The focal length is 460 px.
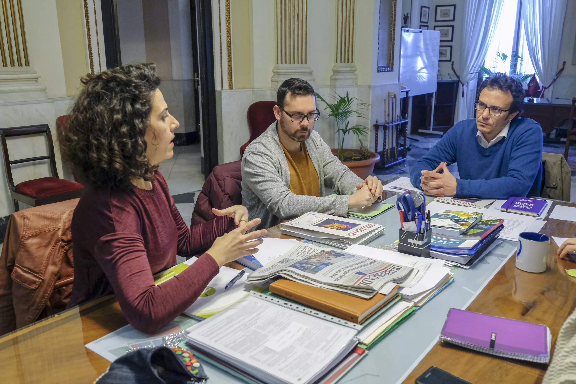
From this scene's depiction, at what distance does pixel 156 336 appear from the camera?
1.01 m

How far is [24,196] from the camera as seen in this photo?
340 cm

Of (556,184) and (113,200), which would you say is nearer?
(113,200)

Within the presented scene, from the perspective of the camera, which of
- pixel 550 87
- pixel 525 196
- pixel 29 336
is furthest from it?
pixel 550 87

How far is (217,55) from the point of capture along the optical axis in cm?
454

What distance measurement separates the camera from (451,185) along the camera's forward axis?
206 centimetres

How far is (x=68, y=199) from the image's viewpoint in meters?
3.36

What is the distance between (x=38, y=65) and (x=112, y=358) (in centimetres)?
366

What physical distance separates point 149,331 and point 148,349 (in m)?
0.20

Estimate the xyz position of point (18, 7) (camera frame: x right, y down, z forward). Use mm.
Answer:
(-2089, -1426, 3543)

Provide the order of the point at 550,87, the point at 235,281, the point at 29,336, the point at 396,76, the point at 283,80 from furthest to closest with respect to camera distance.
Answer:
1. the point at 550,87
2. the point at 396,76
3. the point at 283,80
4. the point at 235,281
5. the point at 29,336

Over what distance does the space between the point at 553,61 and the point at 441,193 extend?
7.16m

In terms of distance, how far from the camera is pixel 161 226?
1.31 meters

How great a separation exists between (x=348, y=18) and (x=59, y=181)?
3.39 m

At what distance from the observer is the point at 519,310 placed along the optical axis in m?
1.11

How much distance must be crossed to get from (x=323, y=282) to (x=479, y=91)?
5.55 feet

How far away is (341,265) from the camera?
1.20 metres

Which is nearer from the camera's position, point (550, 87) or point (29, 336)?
point (29, 336)

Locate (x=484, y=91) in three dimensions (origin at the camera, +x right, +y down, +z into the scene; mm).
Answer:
(957, -488, 2225)

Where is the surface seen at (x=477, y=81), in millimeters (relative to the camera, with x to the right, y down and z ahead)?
(3593, -2089, 8672)

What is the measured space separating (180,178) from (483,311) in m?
4.58

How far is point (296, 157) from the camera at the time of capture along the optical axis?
2254mm
